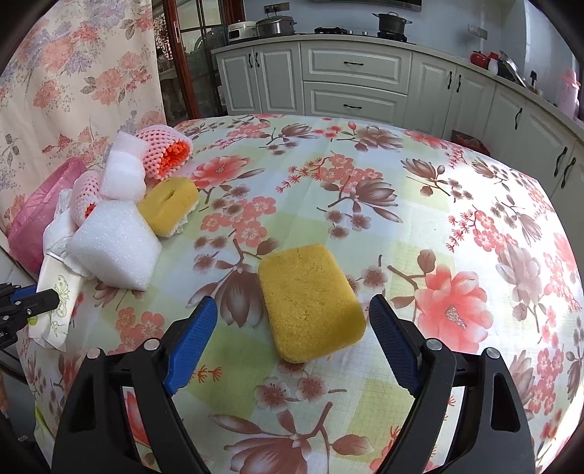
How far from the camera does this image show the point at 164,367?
0.062 meters

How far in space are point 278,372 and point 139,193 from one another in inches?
8.41

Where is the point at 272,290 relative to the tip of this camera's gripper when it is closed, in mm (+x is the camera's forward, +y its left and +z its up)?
(-6, 13, 9)

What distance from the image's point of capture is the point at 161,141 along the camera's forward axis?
0.793ft

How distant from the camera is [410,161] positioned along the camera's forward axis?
0.249m

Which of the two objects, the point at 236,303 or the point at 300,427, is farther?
the point at 236,303

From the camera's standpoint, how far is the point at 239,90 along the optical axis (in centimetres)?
154.0

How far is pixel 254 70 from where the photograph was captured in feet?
4.428

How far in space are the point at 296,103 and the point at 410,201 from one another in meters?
1.620

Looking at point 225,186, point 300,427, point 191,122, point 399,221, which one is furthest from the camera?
point 191,122

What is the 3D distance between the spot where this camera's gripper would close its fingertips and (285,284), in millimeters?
14

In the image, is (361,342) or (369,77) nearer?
(361,342)

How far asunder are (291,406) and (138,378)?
0.307 feet

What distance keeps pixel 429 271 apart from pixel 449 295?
0.027 metres

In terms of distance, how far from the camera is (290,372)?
122 millimetres

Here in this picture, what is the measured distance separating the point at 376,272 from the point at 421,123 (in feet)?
5.010

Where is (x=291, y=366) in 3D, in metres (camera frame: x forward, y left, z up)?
(0.124, 0.001, -0.078)

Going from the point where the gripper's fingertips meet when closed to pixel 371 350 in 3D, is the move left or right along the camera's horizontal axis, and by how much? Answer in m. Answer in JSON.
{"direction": "right", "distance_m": 0.049}

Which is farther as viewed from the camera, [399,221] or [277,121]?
[277,121]

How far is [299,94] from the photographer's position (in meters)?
1.410

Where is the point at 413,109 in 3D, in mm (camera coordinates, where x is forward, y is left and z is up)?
(1132, -786, 862)

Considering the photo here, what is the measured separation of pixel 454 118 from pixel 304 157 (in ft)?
4.783

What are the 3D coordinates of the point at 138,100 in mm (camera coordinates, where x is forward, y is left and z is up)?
(460, 469, 425)

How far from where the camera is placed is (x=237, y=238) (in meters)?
0.191

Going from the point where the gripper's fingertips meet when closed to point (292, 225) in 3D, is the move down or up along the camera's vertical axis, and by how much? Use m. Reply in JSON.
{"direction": "up", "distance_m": 0.050}

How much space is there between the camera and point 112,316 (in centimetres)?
14.9

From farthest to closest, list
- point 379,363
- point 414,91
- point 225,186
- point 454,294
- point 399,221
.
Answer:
point 414,91
point 225,186
point 399,221
point 454,294
point 379,363
